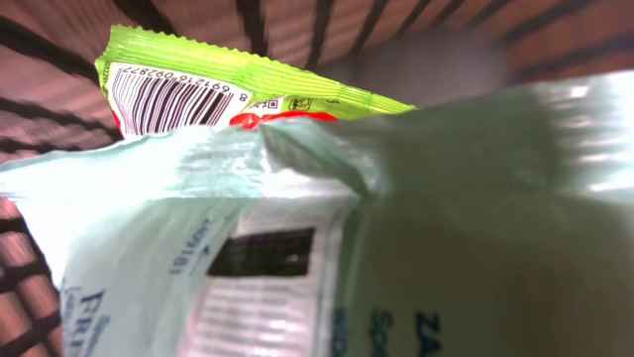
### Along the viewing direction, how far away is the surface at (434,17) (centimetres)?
Looking through the camera, the surface at (434,17) is about 24.2 centimetres away.

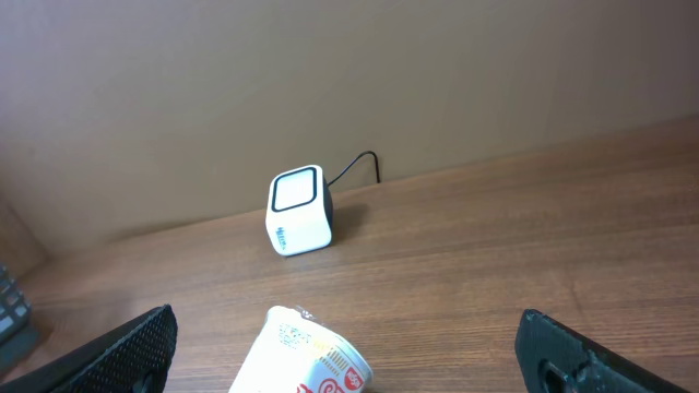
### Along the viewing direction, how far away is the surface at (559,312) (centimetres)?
Looking through the camera, the surface at (559,312) is about 29.5 centimetres away.

